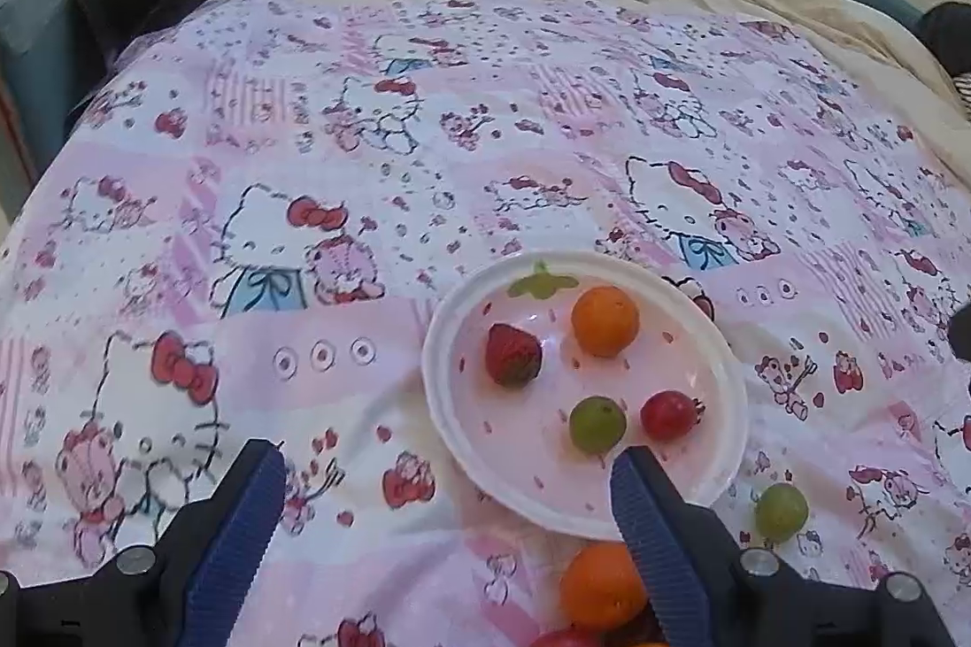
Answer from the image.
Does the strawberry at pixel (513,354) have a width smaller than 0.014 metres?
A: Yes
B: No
B
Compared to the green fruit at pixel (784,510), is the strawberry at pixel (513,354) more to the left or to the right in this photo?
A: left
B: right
A
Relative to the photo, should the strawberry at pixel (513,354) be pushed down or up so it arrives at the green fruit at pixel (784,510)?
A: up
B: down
B
